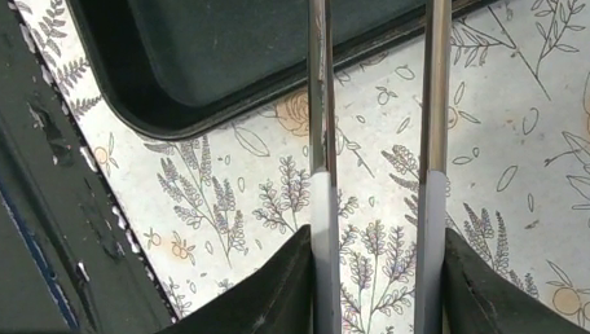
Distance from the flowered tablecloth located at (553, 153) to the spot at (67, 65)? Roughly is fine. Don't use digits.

Nine inches.

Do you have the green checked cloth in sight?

No.

